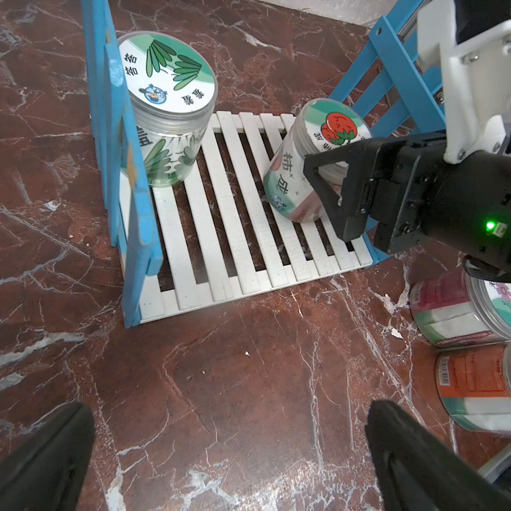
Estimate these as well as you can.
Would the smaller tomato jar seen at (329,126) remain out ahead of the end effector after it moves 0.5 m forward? no
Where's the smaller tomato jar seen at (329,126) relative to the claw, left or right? right
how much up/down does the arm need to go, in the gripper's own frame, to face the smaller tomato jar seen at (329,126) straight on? 0.067 m up
